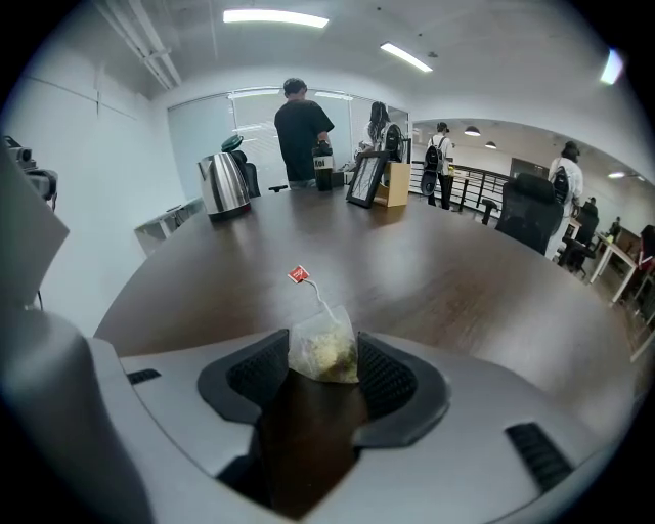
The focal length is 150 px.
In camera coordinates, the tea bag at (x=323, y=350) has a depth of 9.7cm.
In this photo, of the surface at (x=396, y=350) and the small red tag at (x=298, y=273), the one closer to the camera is the surface at (x=396, y=350).
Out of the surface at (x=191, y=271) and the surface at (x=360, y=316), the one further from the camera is the surface at (x=191, y=271).
